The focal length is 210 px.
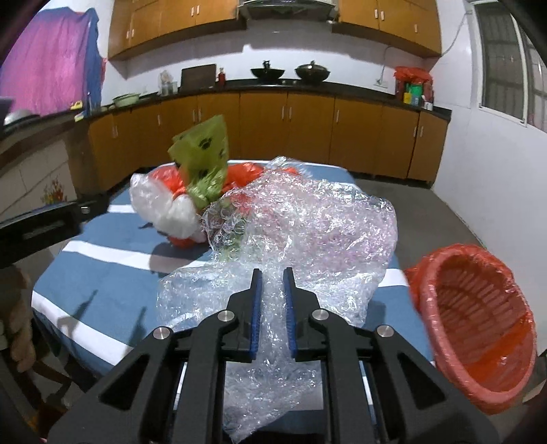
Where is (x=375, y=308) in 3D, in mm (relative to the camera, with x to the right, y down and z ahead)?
(106, 90, 188)

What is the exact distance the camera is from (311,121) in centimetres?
154.9

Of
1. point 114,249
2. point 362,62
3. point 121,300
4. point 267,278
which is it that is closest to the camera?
point 267,278

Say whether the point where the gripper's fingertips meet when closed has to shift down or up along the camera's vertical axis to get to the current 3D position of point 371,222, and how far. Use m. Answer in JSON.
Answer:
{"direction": "up", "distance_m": 0.036}

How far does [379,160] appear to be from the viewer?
1.663 metres

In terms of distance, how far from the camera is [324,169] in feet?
1.739

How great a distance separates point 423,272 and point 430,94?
232.1cm

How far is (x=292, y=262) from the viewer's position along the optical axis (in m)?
0.136

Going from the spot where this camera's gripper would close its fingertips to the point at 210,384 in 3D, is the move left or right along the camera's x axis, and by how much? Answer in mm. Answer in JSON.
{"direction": "left", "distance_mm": 19}

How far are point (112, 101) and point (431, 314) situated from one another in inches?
117.39

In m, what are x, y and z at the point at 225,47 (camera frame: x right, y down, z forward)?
(-0.508, -1.847, 1.626)

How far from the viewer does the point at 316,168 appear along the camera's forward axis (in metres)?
0.527

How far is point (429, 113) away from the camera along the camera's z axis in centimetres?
132.2

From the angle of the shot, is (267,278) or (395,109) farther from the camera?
(395,109)

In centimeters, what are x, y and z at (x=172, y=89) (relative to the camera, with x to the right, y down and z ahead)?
(-108.5, -143.2, 175.5)

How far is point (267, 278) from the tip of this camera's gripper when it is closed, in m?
0.006

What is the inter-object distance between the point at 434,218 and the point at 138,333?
1.814 metres

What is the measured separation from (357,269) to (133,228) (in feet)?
1.109

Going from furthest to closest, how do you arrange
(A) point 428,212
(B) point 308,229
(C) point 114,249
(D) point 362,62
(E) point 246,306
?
(D) point 362,62 > (A) point 428,212 > (C) point 114,249 > (B) point 308,229 > (E) point 246,306

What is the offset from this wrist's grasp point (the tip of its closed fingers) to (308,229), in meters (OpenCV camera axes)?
(0.024, -0.031, 0.019)

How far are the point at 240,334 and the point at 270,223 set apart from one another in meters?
0.095

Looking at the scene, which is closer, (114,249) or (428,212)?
(114,249)

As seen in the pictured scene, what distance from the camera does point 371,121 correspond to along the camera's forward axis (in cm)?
148.2

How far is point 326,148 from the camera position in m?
1.665

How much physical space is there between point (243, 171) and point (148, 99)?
197.9 cm

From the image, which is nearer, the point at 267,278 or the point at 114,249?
the point at 267,278

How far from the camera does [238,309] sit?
0.084m
